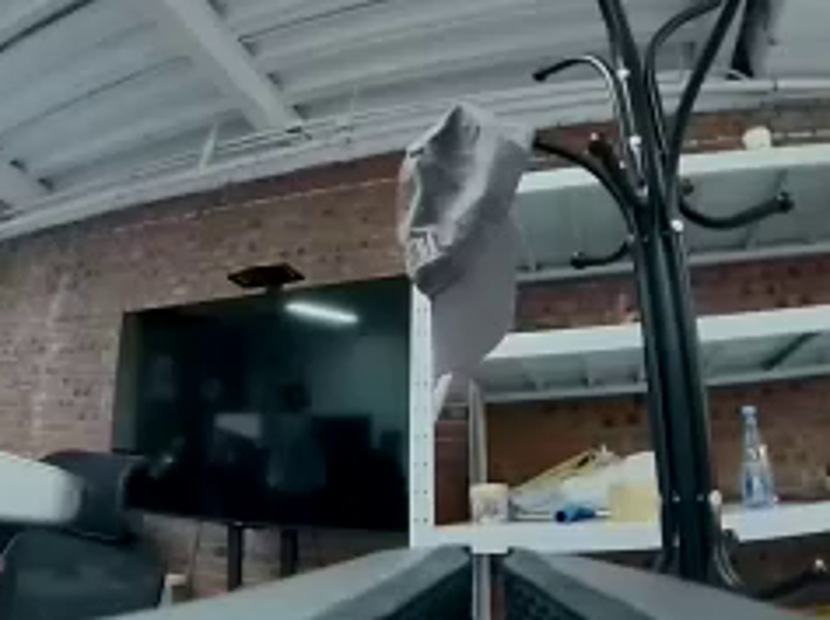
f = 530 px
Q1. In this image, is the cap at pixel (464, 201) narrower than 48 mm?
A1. Nope

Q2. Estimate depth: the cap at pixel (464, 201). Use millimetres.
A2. Its depth is about 476 mm.

